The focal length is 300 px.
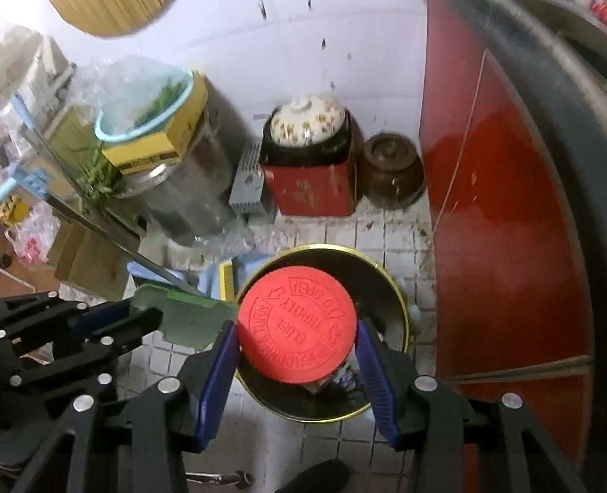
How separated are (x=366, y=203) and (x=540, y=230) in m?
0.81

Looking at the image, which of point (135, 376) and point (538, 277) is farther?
point (135, 376)

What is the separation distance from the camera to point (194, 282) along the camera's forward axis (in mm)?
1029

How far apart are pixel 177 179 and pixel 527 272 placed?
0.85m

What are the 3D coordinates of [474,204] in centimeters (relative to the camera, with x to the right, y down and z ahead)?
(28.5, -7.1, 43.9)

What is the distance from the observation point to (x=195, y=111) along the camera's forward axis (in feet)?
2.50

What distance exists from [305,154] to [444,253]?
0.44 metres

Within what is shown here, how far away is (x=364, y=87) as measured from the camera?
0.82m

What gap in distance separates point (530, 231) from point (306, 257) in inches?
12.03

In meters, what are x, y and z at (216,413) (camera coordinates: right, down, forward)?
(-0.025, 0.048, 0.074)

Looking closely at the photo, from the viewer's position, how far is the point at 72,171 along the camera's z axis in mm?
694

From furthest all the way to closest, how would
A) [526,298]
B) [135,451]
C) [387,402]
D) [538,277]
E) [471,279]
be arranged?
1. [471,279]
2. [526,298]
3. [538,277]
4. [387,402]
5. [135,451]

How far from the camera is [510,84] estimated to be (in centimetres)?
24.2

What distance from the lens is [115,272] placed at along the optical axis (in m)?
1.06

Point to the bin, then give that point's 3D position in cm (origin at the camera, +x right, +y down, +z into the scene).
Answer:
(387,285), at (11.4, 5.3, 39.6)

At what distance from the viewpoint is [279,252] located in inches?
39.81

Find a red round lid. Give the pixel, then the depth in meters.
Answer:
(297,329), 0.114 meters

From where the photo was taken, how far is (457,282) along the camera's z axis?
1.777ft

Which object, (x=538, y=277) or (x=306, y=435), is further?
(x=306, y=435)

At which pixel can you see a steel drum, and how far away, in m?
(178, 198), 0.875 m
